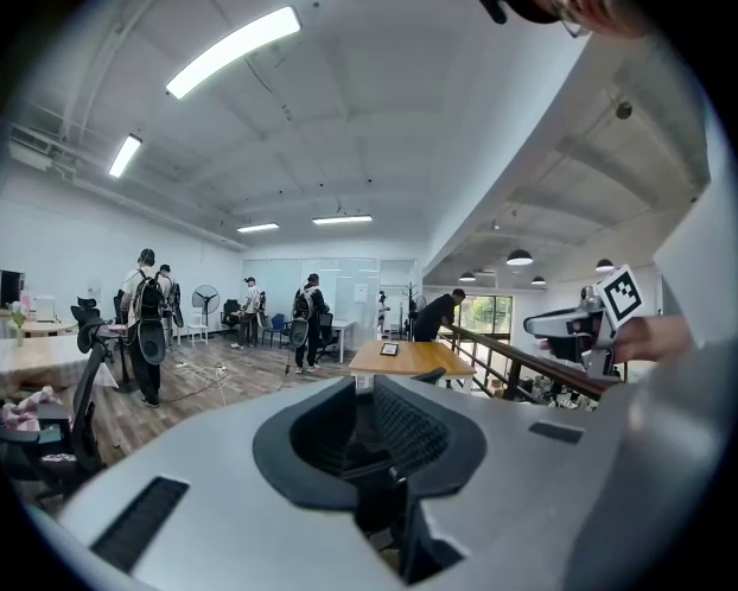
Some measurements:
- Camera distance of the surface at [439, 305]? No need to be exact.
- 8 ft
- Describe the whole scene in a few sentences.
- A wide fisheye view shows a bright room with white walls, a wood-look floor, tables, office chairs and long ceiling lights. Several people stand around the room, some wearing gear on their backs, and one person in dark clothes leans by a railing on the right. A grey device with black gripper parts fills the foreground, and a hand with another device carrying a black-and-white square marker is at the right.
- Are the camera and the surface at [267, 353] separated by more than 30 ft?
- No
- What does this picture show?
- It shows a fisheye view from a gripper of an office-like room where several people are standing among tables and chairs.
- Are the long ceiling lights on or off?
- The long ceiling lights are on.
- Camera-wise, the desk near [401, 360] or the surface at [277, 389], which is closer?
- The desk near [401, 360]
